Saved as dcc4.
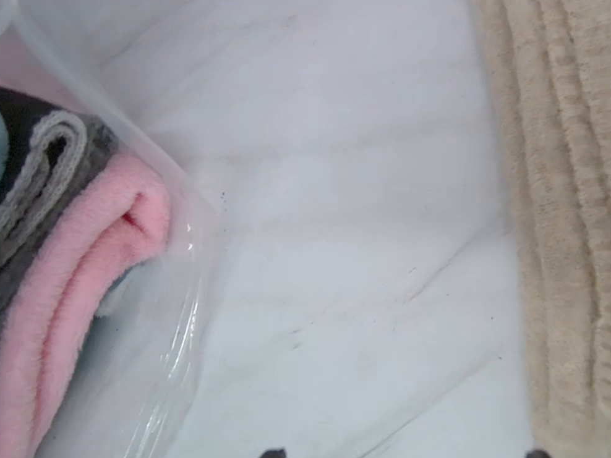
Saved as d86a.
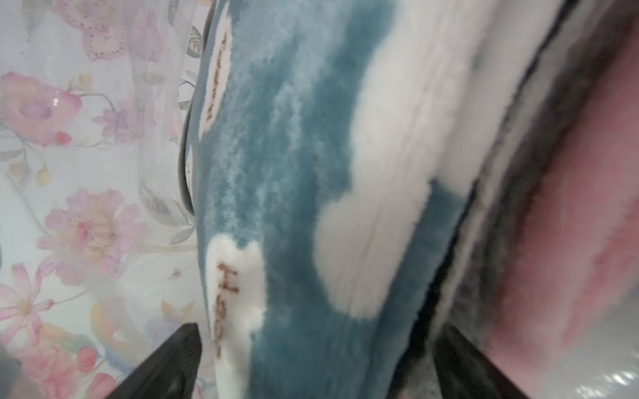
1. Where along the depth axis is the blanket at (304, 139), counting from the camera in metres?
0.070 m
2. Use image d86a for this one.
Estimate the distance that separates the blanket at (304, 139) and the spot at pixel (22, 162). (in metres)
0.555 m
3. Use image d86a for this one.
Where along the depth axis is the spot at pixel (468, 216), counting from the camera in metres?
0.074 m
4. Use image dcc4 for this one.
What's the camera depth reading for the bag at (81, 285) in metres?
0.261 m
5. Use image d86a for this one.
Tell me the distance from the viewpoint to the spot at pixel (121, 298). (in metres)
0.472 m
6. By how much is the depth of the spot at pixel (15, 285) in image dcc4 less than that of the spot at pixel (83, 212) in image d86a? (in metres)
0.182 m
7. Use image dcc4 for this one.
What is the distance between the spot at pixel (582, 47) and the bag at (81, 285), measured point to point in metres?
0.281 m
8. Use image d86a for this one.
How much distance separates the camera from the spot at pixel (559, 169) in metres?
0.079 m
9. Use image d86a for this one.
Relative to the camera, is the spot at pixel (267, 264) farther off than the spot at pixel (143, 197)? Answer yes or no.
no
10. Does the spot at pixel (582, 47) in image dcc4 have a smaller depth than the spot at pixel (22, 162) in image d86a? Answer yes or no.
yes
